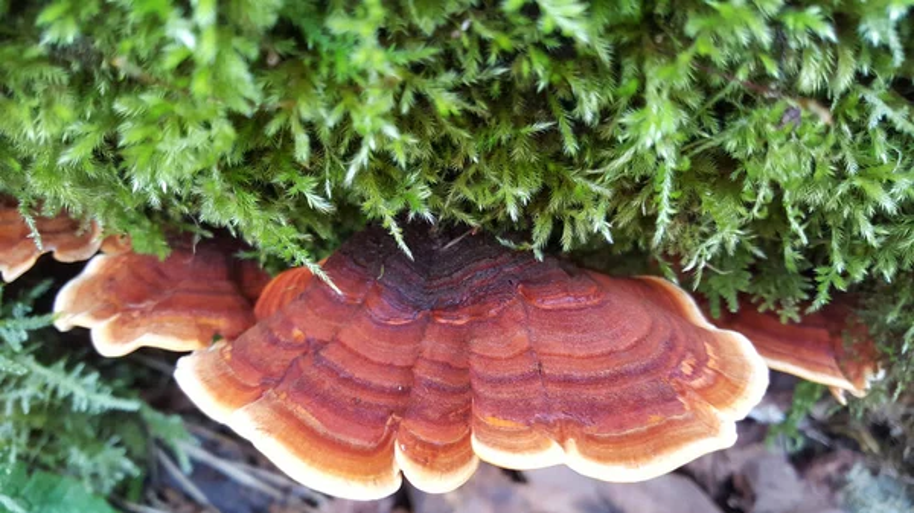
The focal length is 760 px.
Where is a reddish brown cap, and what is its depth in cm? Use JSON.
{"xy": [472, 372], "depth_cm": 9.5}
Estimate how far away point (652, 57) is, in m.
0.084
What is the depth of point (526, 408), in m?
0.092
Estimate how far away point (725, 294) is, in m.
0.111
